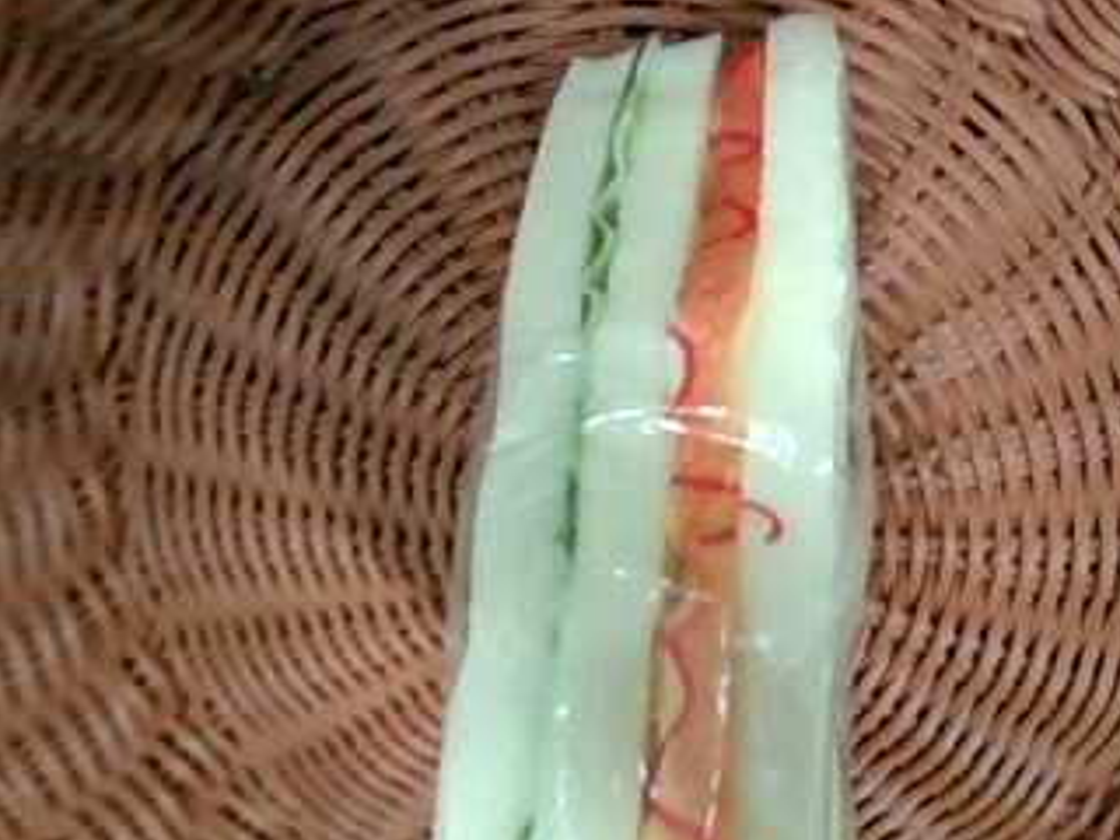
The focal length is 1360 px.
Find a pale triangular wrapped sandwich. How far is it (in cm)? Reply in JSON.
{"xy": [652, 540], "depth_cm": 17.4}
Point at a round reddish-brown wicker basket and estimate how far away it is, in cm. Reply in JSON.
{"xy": [22, 397], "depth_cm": 25.3}
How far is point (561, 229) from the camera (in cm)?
20.3
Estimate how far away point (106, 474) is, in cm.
27.3
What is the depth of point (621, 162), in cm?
20.6
